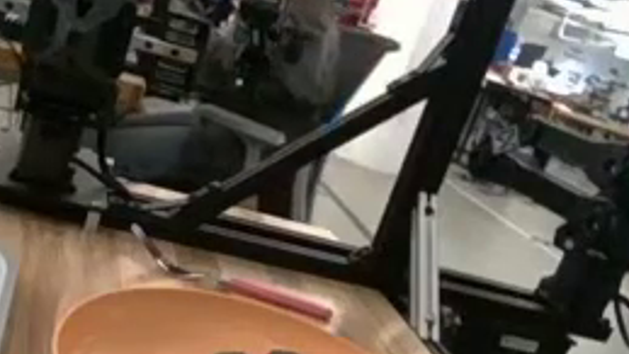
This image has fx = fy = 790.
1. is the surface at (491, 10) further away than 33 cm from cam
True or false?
true
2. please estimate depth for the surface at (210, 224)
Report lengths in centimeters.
Approximately 79.6 cm.
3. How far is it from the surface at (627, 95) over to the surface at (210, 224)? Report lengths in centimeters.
That's roughly 511.8 cm.
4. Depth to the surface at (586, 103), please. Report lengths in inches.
214.7 in from the camera.
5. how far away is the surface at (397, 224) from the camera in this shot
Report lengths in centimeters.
I'd say 82.8 cm.
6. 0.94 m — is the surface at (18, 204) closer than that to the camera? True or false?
true
